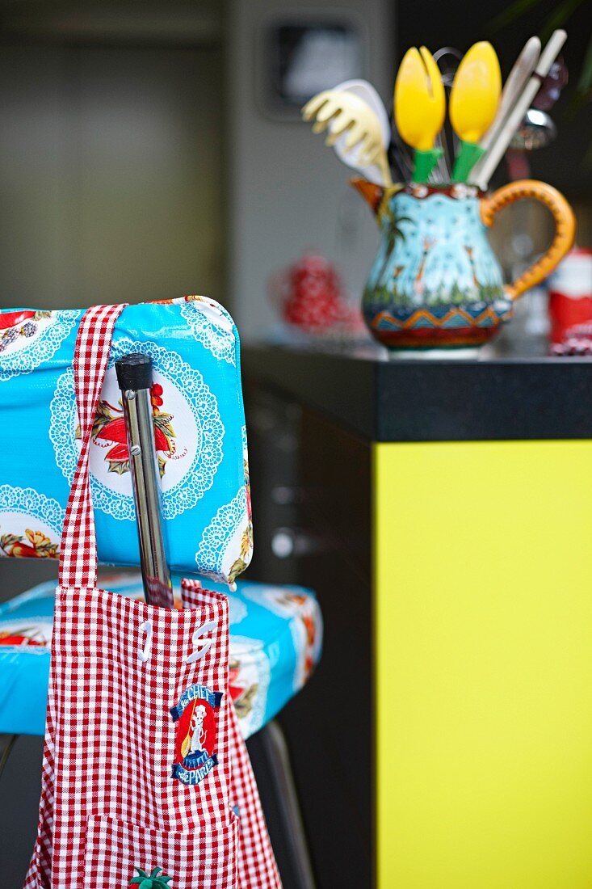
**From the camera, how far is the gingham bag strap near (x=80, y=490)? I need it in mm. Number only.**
1345

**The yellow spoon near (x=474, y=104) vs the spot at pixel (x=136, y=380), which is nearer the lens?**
spot at pixel (x=136, y=380)

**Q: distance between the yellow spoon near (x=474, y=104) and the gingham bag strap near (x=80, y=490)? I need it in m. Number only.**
0.630

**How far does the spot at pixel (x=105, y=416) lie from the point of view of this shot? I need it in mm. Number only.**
1368

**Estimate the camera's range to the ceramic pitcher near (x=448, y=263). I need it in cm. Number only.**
167.3

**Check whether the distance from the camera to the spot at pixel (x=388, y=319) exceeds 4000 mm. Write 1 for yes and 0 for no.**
0

